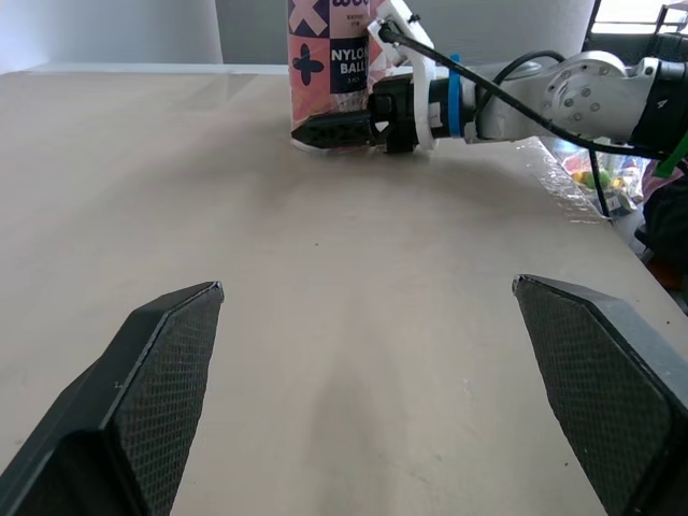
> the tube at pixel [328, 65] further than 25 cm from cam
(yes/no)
Yes.
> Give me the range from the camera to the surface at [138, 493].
Roughly 6.2 cm from the viewpoint.
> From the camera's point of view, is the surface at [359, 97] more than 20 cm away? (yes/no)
Yes.
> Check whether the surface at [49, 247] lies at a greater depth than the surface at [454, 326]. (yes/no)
Yes.
